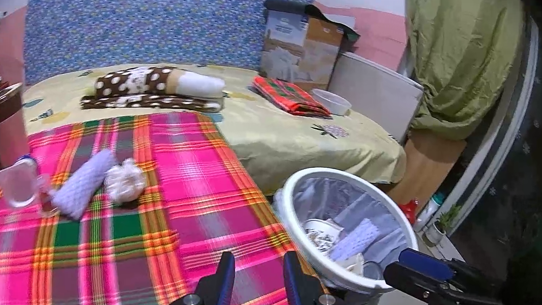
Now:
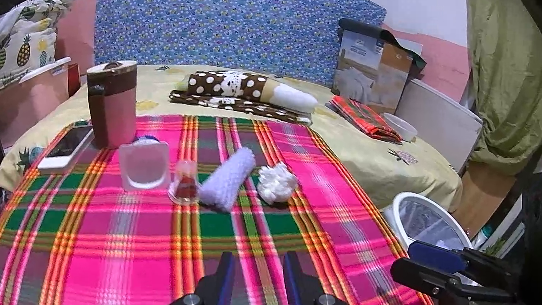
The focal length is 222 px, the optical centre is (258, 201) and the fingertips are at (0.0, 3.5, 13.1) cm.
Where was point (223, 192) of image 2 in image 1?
[68, 202]
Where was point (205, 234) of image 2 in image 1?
[58, 244]
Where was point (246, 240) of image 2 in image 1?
[88, 247]
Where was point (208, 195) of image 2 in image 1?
[59, 206]
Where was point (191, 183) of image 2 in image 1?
[49, 196]
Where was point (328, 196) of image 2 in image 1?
[191, 187]
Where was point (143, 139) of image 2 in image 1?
[20, 159]
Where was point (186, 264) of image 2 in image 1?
[40, 275]
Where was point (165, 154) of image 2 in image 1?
[29, 172]
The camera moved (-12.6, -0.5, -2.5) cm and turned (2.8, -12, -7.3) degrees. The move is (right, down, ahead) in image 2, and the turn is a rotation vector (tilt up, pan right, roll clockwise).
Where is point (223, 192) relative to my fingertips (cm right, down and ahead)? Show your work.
Match in image 1: (68, 202)
Lens distortion: too large to triangulate
Estimated depth ~ 24.1 cm
Right of the camera = (x - centre x) * depth / focal length = (223 - 258) * 24.1 / 222 = -3.8 cm
Down from the camera = (y - centre y) * depth / focal length = (192 - 201) * 24.1 / 222 = -1.0 cm
From the fingertips = (right, down, depth) - fingertips = (-3.8, -1.0, 24.1) - (0.0, 3.5, 13.1) = (-3.8, -4.5, 11.0) cm
Would closing now pinch that exact spot? no
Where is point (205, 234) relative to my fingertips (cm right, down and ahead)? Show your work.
Match in image 1: (58, 244)
Lens distortion: too large to triangulate
Estimated depth ~ 22.3 cm
Right of the camera = (x - centre x) * depth / focal length = (205 - 258) * 22.3 / 222 = -5.3 cm
Down from the camera = (y - centre y) * depth / focal length = (234 - 201) * 22.3 / 222 = 3.3 cm
From the fingertips = (right, down, depth) - fingertips = (-5.3, 3.3, 22.3) - (0.0, 3.5, 13.1) = (-5.3, -0.2, 9.2) cm
Would closing now pinch that exact spot? no
